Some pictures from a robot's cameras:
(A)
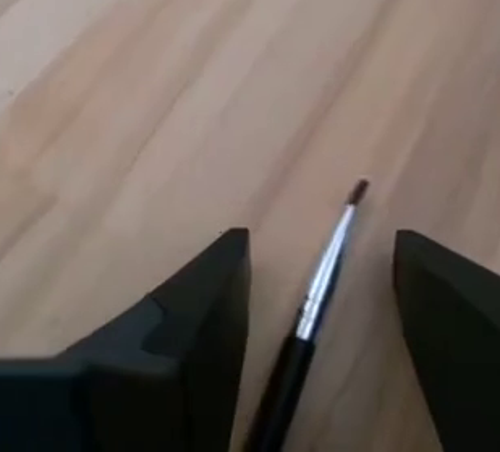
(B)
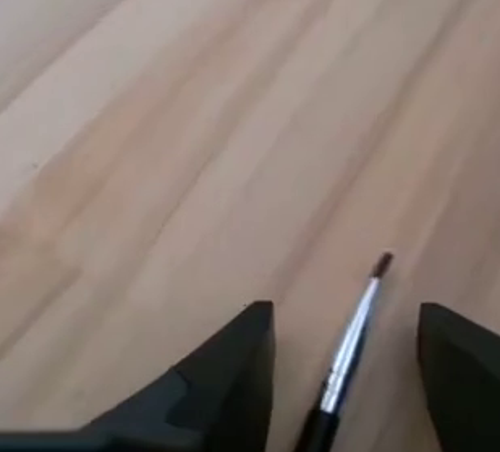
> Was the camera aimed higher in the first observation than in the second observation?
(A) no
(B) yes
A
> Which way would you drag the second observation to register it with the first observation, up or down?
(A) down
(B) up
B
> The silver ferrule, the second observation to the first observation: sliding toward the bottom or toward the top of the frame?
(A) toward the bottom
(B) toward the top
B
